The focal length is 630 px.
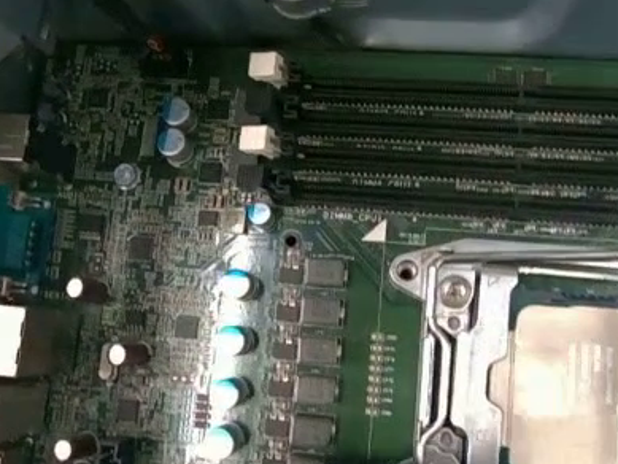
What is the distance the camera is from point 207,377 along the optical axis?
0.17 m

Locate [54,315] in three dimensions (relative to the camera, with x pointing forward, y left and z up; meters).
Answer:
(0.168, 0.068, -0.022)

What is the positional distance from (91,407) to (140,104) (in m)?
0.09

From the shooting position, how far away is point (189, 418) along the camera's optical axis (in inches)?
6.79

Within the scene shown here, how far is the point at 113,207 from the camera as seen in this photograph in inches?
7.31

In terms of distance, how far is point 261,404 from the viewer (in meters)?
0.17

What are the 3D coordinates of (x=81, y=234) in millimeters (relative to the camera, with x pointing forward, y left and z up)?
(185, 66, -1)

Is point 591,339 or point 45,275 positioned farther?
point 45,275

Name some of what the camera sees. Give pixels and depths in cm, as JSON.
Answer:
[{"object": "cpu", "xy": [602, 394], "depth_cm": 15.3}, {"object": "green motherboard", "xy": [340, 255], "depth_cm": 17.5}]

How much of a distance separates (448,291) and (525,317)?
20 mm

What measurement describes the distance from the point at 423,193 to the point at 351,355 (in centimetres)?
4.8

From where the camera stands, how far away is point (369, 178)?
17.6 centimetres

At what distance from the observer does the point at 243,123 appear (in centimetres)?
18.1

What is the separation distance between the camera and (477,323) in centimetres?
16.1

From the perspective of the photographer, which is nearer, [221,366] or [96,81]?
[221,366]

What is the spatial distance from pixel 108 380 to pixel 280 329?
0.05 m

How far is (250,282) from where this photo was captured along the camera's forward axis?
16.9cm
